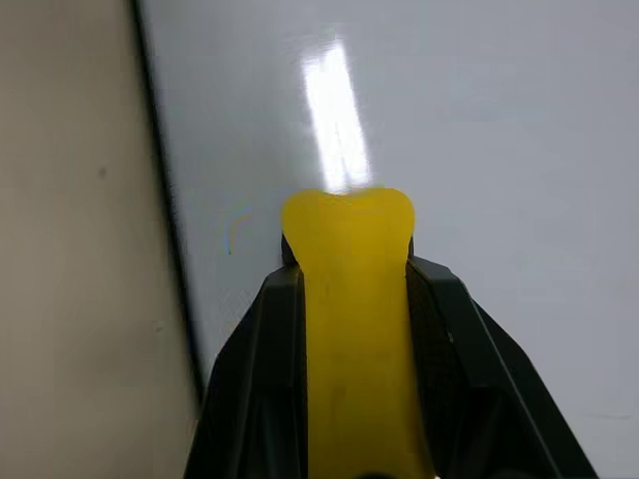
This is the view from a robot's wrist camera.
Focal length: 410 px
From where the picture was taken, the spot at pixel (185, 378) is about 109 millimetres away.
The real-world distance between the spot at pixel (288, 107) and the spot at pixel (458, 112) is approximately 52 millimetres.
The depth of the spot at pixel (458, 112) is 125 millimetres.
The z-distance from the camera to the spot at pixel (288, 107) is 122 millimetres.
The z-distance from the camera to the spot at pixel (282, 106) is 122 millimetres.
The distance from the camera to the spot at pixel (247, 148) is 120 millimetres.
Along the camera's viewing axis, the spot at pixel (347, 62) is 125 millimetres out.
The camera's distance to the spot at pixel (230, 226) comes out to 117 millimetres.
